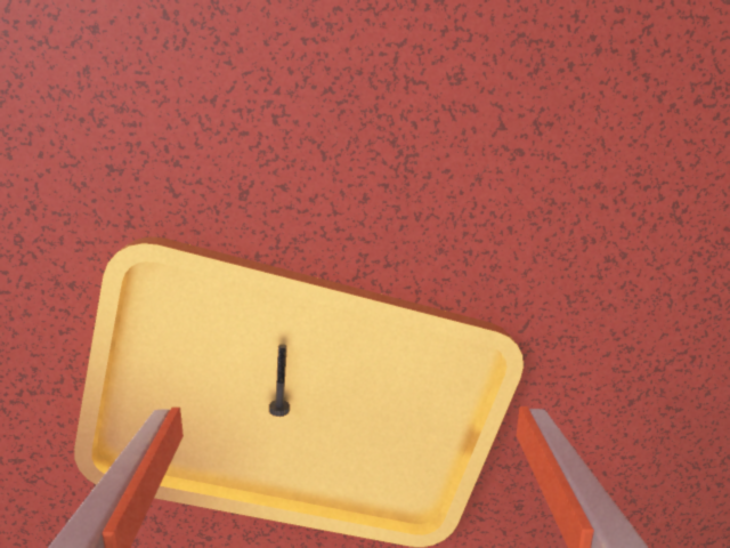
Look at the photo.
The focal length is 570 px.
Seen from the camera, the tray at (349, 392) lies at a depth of 0.26 m.
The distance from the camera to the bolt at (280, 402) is 0.25 m.
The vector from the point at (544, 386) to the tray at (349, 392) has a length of 0.09 m.
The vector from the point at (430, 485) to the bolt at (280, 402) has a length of 0.09 m.
